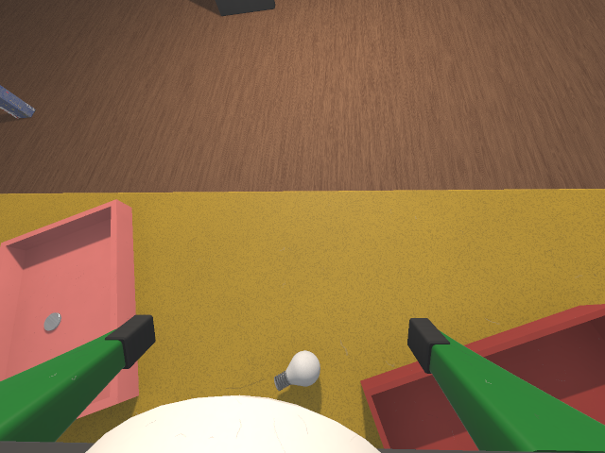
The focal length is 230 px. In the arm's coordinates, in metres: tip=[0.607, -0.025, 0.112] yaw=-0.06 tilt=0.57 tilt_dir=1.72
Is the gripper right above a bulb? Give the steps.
Bulb: pixel (300, 371)
Going straight down, the gripper lands at: (314, 323)
Error right in the image ≈ -0.010 m
Error up in the image ≈ -0.037 m
Image right, in the arm's axes = (cos(yaw), sin(yaw)) = (cos(-0.06), sin(-0.06)) = (0.998, -0.060)
Image up, in the arm's axes = (-sin(yaw), cos(yaw)) = (0.060, 0.998)
Move = error right × image right + error up × image up = -0.010 × (0.998, -0.060) + (-0.037) × (0.060, 0.998) = (-0.012, -0.036) m
Target = tip + move = (0.607, -0.025) + (-0.012, -0.036) = (0.595, -0.061) m
Length of the move = √((-0.012)² + (-0.036)²) = 0.038 m
Lined up (within 0.02 m)? 0.038 ≥ 0.02, so no
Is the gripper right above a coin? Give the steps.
Coin: pixel (52, 321)
Going straight down, the gripper lands at: (314, 323)
Error right in the image ≈ -0.295 m
Error up in the image ≈ -0.002 m
Image right, in the arm's axes = (cos(yaw), sin(yaw)) = (cos(-0.06), sin(-0.06)) = (0.998, -0.060)
Image up, in the arm's axes = (-sin(yaw), cos(yaw)) = (0.060, 0.998)
Move = error right × image right + error up × image up = -0.295 × (0.998, -0.060) + (-0.002) × (0.060, 0.998) = (-0.295, 0.016) m
Target = tip + move = (0.607, -0.025) + (-0.295, 0.016) = (0.312, -0.009) m
Length of the move = √((-0.295)² + 0.016²) = 0.295 m
Lined up (within 0.02 m)? 0.295 ≥ 0.02, so no
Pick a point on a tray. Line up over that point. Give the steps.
Tray: pixel (70, 290)
Going straight down, the gripper lands at: (314, 323)
Error right in the image ≈ -0.289 m
Error up in the image ≈ 0.033 m
Image right, in the arm's axes = (cos(yaw), sin(yaw)) = (cos(-0.06), sin(-0.06)) = (0.998, -0.060)
Image up, in the arm's axes = (-sin(yaw), cos(yaw)) = (0.060, 0.998)
Move = error right × image right + error up × image up = -0.289 × (0.998, -0.060) + 0.033 × (0.060, 0.998) = (-0.286, 0.050) m
Target = tip + move = (0.607, -0.025) + (-0.286, 0.050) = (0.321, 0.025) m
Length of the move = √((-0.286)² + 0.050²) = 0.290 m
Lined up already (within 0.02 m)? 0.290 ≥ 0.02, so no
